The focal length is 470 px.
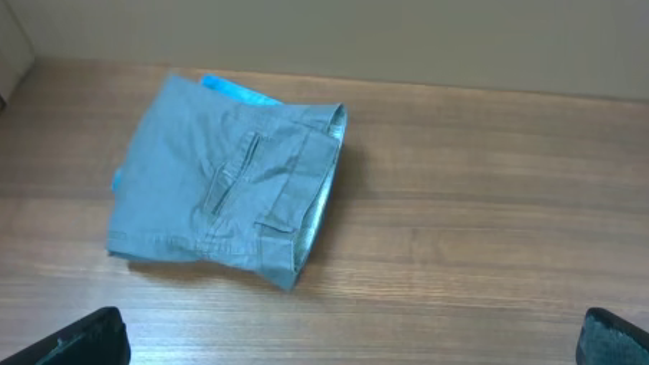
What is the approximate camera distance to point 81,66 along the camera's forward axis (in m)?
0.798

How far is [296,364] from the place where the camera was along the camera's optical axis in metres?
0.526

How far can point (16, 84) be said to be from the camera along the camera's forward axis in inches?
30.30

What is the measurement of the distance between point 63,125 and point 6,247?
203mm

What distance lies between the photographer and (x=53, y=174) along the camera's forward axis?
2.213 ft

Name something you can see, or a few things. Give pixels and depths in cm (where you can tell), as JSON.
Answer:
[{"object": "light-blue cloth", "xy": [234, 89]}, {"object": "shorts", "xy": [220, 187], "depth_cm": 57.4}]

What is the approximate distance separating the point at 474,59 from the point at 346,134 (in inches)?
9.38

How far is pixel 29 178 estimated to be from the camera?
670 millimetres

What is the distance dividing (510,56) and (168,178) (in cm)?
53.4

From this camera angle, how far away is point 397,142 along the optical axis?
704mm

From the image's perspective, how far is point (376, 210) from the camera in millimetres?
637

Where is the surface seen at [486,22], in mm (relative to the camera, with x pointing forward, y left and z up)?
(662, -238, 236)

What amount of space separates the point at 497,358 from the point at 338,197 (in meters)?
0.283

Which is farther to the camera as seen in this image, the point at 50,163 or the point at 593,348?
the point at 50,163

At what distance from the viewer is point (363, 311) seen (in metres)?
0.559

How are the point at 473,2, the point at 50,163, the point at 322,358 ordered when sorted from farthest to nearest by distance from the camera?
1. the point at 50,163
2. the point at 473,2
3. the point at 322,358

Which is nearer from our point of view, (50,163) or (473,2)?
(473,2)

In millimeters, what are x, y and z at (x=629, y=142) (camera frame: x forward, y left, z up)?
(704, -487, 63)
